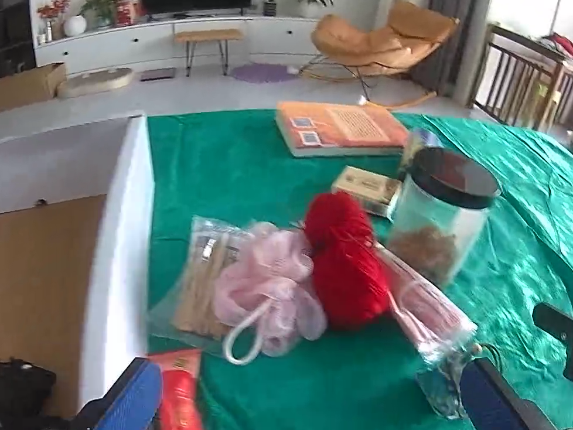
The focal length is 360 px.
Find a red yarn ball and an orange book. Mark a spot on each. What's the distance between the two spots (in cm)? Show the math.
Red yarn ball: at (348, 259), depth ~ 27.2 cm
Orange book: at (339, 128), depth ~ 53.2 cm
Offset in the image plane ~ 20.3 cm
Depth offset = 53.2 - 27.2 = 26.0 cm
Straight-line distance = sqrt(offset in the image plane**2 + depth offset**2) = sqrt(20.3**2 + 26.0**2) = 33.0 cm
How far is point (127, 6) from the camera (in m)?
1.944
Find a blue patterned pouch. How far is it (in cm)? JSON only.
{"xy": [442, 388], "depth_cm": 24.0}
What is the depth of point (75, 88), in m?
1.936
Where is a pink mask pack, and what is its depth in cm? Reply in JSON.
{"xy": [421, 306], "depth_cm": 29.3}
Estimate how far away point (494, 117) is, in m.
2.160
